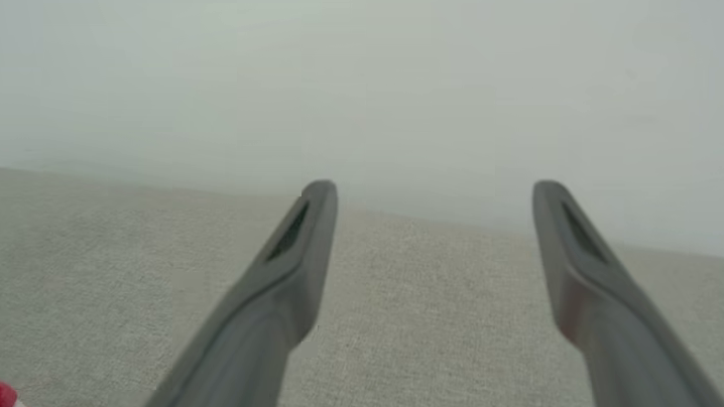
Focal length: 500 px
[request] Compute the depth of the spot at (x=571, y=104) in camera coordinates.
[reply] Somewhere near 21.5 inches.
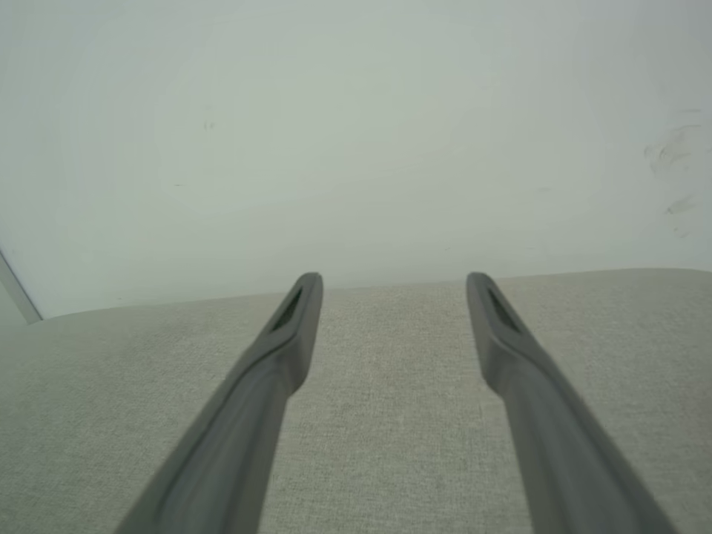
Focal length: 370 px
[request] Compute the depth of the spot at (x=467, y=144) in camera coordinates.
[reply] Somewhere near 22.1 inches.
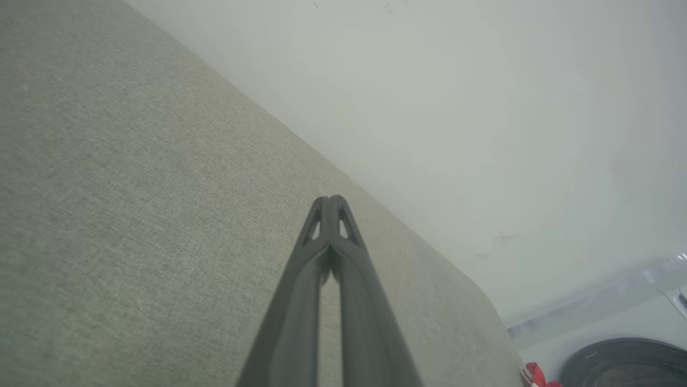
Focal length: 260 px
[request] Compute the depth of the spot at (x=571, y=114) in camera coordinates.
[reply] Somewhere near 24.0 inches.
